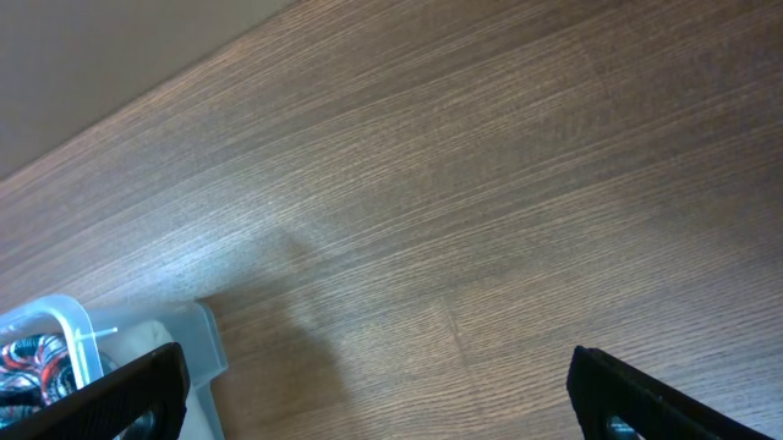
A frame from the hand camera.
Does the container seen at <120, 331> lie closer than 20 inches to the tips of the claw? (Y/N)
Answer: Y
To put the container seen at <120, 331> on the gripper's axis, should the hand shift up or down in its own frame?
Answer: down
